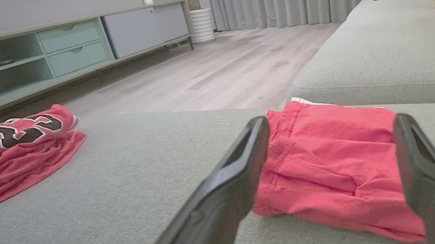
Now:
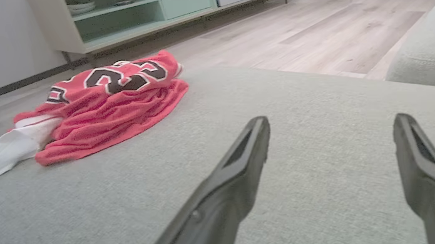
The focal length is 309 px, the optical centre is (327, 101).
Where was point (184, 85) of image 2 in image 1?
[81, 135]
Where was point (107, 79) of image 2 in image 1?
[0, 135]
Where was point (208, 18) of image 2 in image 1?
[104, 71]
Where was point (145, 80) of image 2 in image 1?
[41, 132]
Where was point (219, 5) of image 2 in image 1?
[117, 57]
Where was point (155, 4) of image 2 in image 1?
[41, 62]
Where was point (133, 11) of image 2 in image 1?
[14, 71]
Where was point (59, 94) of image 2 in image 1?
out of view
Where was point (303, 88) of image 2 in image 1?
[200, 122]
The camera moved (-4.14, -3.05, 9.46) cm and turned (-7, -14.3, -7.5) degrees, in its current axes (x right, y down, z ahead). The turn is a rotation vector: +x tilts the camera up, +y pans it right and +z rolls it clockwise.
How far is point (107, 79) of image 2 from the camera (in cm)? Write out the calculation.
In image 1: (0, 135)
Lens distortion: too large to triangulate
Estimated depth ≈ 39.7 cm
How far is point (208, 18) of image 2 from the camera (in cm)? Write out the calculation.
In image 1: (104, 71)
Lens distortion: small
Corrected for the turn = (104, 71) rotated by (7, 14.3, 7.5) degrees = (209, 17)
Disparity in x = 209 − 208 = 1 px, too small to triangulate
Estimated depth ≈ 286.6 cm
